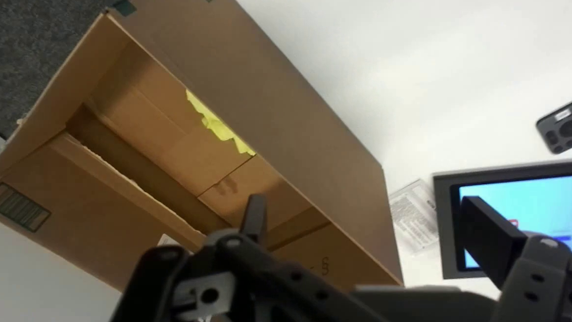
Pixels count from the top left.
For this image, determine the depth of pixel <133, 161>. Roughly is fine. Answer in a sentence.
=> I'd estimate 68 cm.
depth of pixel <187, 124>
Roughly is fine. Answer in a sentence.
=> It's about 65 cm away.
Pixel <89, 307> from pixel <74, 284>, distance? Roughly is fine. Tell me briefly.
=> approx 9 cm
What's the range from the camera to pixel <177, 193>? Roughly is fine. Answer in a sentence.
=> The depth is 73 cm.
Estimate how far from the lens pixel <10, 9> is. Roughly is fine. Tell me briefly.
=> 140 cm from the camera.
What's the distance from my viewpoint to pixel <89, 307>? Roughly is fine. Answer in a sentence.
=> The camera is 128 cm from pixel <89, 307>.
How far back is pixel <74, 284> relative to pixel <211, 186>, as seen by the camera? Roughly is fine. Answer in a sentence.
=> It's 54 cm farther away.
